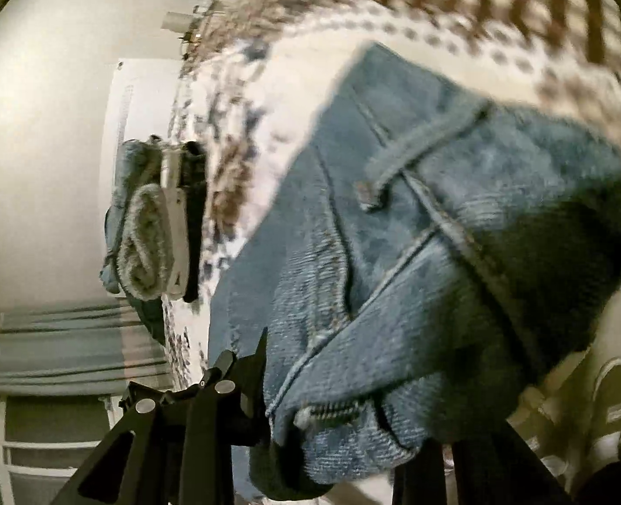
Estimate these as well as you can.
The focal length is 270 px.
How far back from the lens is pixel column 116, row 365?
about 1.44m
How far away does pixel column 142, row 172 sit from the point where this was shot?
about 0.50m
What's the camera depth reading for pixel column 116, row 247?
about 0.51m
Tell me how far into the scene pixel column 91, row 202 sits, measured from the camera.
about 1.44m
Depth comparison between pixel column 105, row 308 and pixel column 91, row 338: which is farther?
pixel column 105, row 308
